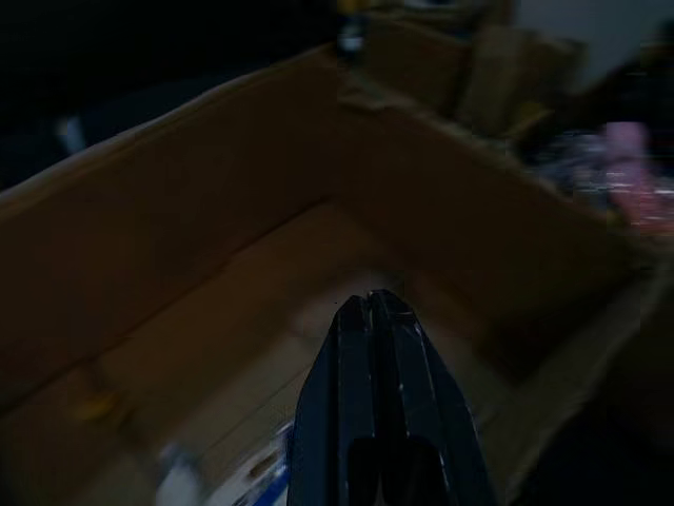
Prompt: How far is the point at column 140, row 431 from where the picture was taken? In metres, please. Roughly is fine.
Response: Approximately 0.34 metres.

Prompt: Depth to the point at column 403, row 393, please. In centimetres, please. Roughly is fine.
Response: Around 7 centimetres.

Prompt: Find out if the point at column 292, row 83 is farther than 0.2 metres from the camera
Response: yes

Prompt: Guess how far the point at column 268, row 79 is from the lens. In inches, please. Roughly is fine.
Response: Roughly 13 inches.

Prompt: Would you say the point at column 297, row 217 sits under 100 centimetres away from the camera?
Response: yes

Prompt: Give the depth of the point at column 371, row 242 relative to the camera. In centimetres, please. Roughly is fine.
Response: Close to 44 centimetres.

